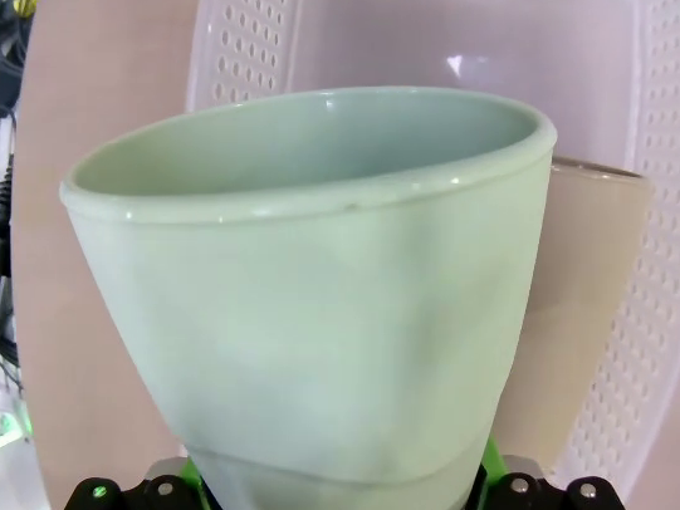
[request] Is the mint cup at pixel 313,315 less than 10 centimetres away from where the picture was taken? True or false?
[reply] True.
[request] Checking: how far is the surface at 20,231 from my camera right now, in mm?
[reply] 291 millimetres.
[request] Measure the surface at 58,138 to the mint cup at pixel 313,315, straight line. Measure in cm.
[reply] 30.9 centimetres.
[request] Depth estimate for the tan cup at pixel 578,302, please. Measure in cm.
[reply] 14.1 centimetres.
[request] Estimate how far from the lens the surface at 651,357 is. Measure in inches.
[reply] 6.6 inches.
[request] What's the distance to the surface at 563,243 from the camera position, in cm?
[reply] 13.4 centimetres.
